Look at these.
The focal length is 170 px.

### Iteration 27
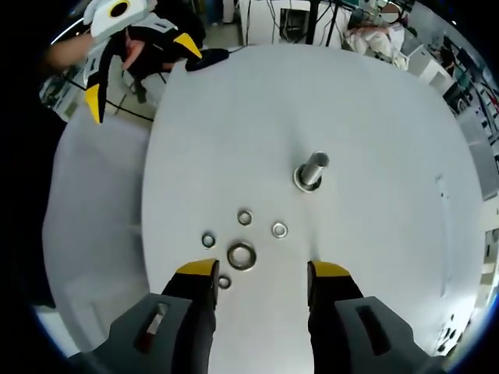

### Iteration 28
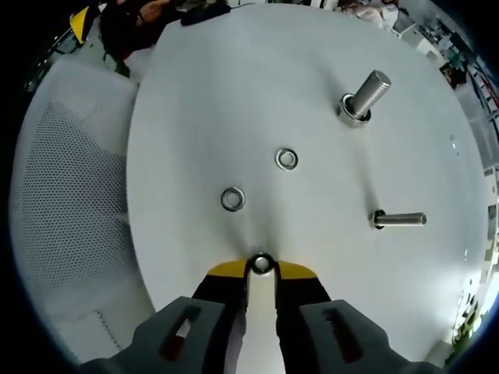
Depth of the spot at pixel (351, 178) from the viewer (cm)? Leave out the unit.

13

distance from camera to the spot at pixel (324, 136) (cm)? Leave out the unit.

13

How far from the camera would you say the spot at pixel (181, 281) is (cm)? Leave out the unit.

12

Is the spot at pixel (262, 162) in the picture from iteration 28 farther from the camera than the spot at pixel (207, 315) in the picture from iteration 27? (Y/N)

Y

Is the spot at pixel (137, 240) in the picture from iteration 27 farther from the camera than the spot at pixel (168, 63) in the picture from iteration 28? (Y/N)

Y

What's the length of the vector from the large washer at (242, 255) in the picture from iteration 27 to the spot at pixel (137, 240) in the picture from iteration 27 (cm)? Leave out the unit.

17

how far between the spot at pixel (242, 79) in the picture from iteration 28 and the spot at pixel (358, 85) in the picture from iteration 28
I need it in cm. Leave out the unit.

14

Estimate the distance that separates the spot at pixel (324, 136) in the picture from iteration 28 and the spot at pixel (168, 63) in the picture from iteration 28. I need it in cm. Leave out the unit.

23

